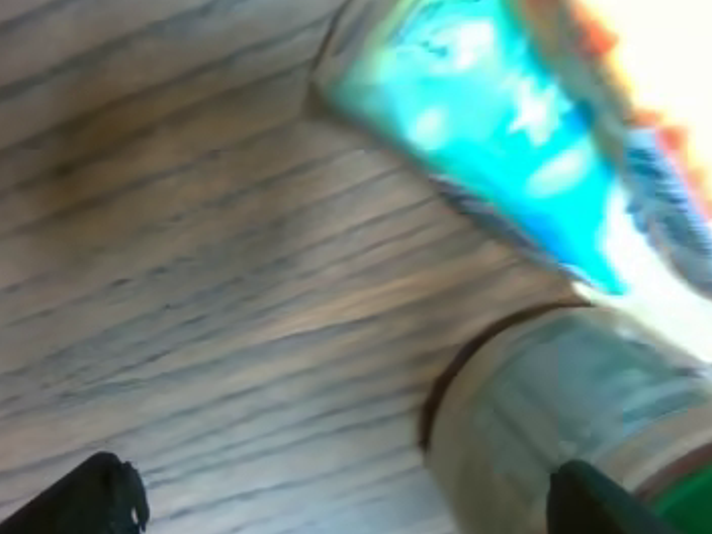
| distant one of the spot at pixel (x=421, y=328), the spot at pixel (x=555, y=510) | spot at pixel (x=421, y=328) |
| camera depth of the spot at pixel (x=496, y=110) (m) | 0.108 |
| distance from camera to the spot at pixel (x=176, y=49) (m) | 0.122 |
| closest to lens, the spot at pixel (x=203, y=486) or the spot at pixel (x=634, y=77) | spot at pixel (x=634, y=77) |
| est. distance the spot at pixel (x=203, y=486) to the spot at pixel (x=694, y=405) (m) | 0.103 |
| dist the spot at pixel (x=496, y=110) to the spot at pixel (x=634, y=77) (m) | 0.023 |
